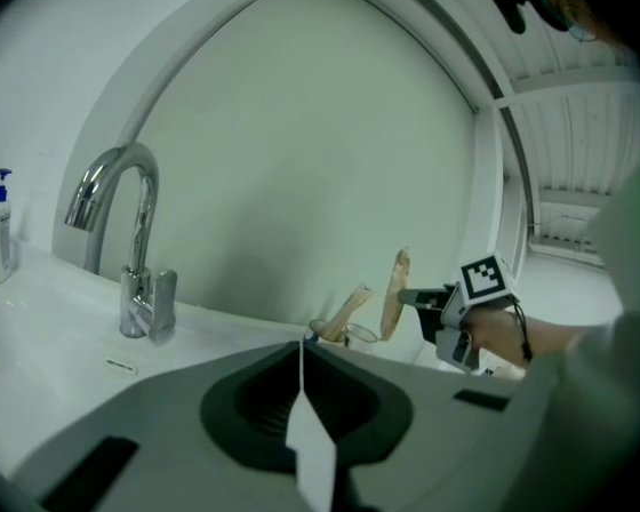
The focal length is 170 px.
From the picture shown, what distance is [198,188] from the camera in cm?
33.5

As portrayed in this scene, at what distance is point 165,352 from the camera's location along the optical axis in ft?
0.580

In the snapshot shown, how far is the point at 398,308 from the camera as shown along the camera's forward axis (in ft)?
1.037

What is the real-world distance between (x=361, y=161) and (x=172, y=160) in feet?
1.768

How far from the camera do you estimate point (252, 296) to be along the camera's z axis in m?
0.440

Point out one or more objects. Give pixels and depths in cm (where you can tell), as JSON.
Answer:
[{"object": "held toothbrush", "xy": [394, 290], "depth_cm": 32.8}, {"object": "glass", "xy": [361, 333]}, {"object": "soap bottle", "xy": [1, 230]}]

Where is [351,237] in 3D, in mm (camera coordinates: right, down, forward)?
(101, -60, 549)

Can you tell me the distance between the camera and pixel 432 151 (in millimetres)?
679

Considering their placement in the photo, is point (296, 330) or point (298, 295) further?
point (298, 295)

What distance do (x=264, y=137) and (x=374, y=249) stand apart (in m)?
0.490

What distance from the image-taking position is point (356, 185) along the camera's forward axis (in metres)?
0.523

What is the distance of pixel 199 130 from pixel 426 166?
0.859 metres

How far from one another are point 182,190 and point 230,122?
8.20 inches

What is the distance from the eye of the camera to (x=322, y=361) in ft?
0.273

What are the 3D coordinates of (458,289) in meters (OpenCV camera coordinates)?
(0.196, 0.046, 0.209)

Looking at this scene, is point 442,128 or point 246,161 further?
point 442,128

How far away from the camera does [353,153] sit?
19.70 inches

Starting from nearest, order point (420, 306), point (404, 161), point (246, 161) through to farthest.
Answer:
1. point (420, 306)
2. point (246, 161)
3. point (404, 161)
